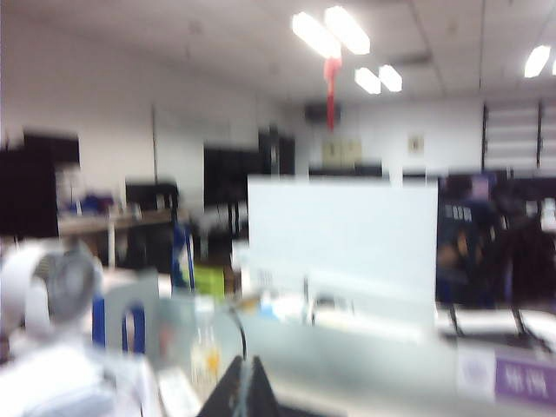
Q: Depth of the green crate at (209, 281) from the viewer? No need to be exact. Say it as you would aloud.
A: one hundred eighteen centimetres
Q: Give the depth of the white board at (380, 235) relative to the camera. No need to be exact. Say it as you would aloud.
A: eighty-nine centimetres
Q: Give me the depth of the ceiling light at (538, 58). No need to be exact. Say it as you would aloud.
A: five hundred thirteen centimetres
